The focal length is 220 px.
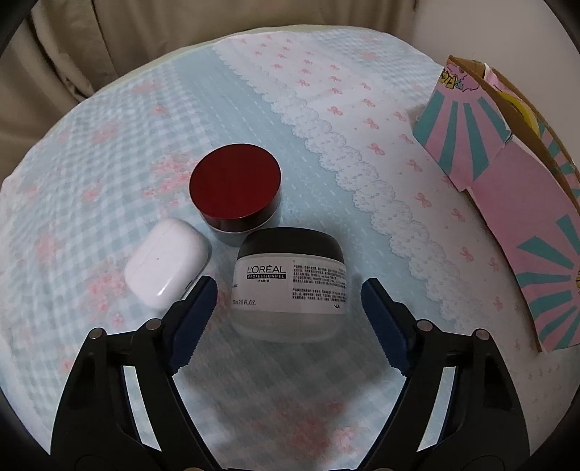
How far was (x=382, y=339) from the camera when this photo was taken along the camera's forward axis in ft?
0.267

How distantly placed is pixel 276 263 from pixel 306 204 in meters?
0.079

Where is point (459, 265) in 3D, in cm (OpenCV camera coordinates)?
(14.2, 3.5, 14.6)

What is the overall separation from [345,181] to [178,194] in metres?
0.136

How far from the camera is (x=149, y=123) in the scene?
0.202m

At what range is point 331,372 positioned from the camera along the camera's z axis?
0.372 ft

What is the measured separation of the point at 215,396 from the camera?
0.101m

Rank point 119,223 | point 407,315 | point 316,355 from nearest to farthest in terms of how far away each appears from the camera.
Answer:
point 407,315, point 316,355, point 119,223

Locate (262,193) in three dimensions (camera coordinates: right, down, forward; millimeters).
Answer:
(-16, -17, 123)

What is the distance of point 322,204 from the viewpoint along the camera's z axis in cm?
16.4

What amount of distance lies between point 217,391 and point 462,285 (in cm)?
19.7

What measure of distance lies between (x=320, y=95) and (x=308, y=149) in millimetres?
95

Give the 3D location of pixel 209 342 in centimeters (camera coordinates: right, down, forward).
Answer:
(-5.0, 7.4, 11.8)

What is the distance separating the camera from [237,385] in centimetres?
10.7

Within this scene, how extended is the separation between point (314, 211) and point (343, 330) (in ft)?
0.281

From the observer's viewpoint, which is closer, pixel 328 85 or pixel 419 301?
pixel 419 301

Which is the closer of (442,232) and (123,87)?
(442,232)

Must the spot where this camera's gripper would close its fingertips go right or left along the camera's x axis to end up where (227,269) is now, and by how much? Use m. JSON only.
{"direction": "left", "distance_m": 0.041}

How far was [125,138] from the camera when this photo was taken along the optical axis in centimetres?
19.3

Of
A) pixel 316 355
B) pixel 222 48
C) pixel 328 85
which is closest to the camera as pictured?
pixel 316 355

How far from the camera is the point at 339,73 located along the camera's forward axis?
258 mm

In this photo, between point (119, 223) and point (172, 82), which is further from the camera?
point (172, 82)

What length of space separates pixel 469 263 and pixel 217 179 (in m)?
0.209

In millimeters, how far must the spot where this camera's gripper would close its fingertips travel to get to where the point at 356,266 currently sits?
47

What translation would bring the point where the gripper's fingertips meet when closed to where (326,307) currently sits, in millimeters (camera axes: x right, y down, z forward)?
(15, 0, -43)

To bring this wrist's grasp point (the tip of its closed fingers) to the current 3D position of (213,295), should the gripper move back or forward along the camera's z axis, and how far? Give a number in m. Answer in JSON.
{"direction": "back", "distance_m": 0.027}

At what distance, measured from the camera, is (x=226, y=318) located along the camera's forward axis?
126mm
